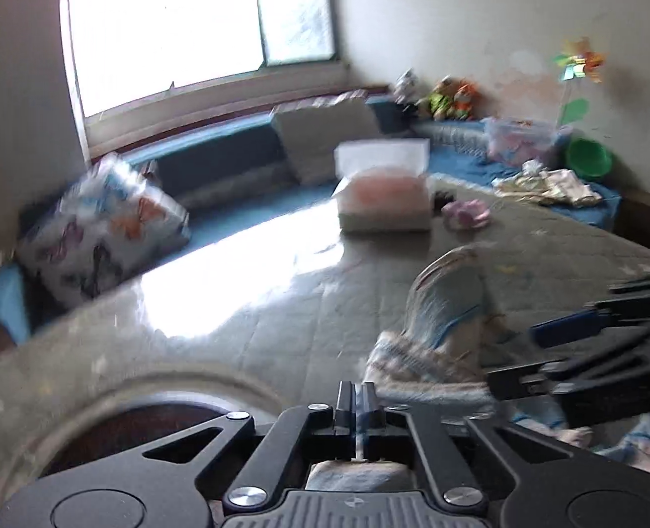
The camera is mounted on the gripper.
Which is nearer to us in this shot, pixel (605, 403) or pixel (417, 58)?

pixel (605, 403)

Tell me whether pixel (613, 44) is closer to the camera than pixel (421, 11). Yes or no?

yes

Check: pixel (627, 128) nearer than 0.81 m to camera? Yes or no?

no

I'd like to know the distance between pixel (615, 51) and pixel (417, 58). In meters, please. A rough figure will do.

1.15 m

